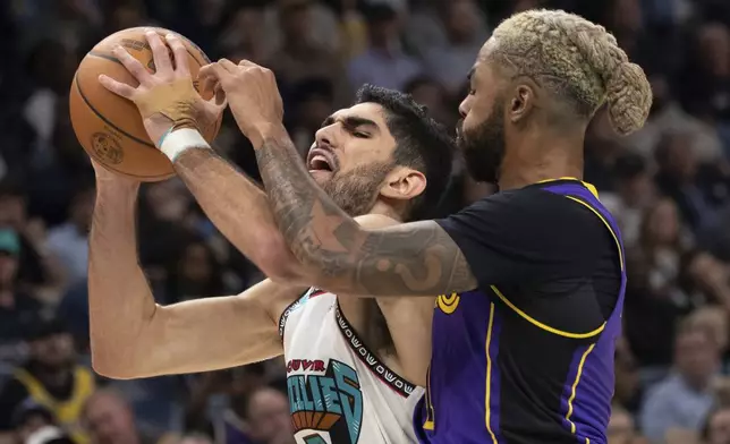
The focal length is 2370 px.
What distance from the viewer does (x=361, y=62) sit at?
65.4 feet

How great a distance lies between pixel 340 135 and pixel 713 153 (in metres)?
13.7

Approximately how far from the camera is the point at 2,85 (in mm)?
18353

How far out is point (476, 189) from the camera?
17647 millimetres

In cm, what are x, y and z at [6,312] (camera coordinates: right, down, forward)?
(-227, 57, 1500)

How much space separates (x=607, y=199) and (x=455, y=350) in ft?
40.1

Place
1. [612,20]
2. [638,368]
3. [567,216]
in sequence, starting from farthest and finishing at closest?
1. [612,20]
2. [638,368]
3. [567,216]

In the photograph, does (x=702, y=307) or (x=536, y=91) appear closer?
(x=536, y=91)

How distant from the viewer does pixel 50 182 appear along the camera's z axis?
17.1 m

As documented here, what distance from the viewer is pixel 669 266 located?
18.4 m

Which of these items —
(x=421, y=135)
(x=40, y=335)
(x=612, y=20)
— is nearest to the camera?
(x=421, y=135)

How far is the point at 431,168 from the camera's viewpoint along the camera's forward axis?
764cm

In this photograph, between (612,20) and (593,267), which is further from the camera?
(612,20)

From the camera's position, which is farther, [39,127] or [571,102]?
[39,127]

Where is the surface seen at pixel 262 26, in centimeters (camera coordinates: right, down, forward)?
(-86, -163, 1985)

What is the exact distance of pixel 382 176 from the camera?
7420 millimetres

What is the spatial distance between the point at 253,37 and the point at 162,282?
4203mm

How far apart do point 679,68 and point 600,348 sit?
53.2ft

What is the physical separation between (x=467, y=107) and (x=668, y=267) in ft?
39.5

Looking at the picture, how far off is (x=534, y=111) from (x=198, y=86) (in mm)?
954

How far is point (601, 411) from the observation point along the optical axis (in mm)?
6312

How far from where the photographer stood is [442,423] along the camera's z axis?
252 inches

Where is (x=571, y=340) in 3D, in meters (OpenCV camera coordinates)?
(0.53, 0.30, 6.06)
